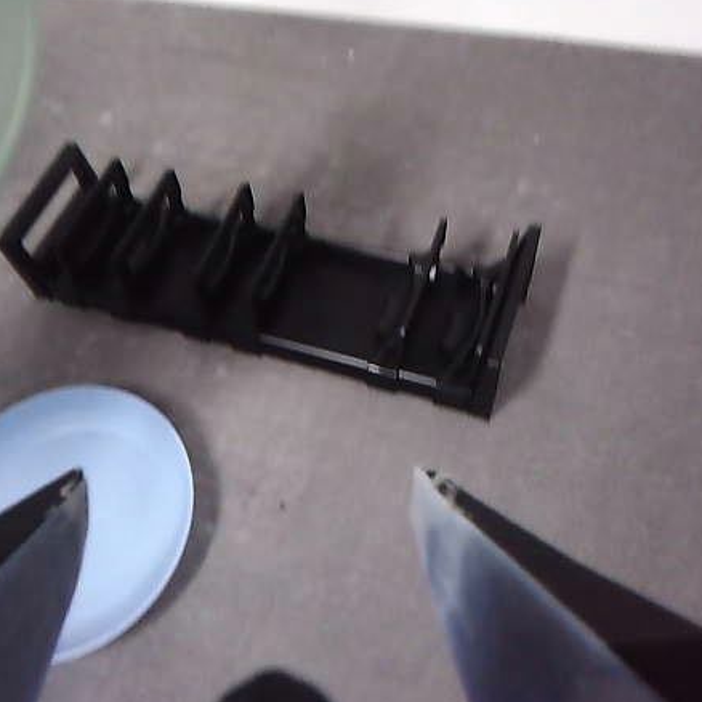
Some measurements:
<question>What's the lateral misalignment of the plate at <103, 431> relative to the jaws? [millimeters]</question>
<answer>Left 123mm.</answer>
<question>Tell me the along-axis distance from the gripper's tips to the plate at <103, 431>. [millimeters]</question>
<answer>Roughly 380mm.</answer>
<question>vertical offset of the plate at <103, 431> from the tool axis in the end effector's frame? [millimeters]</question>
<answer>Down 189mm.</answer>
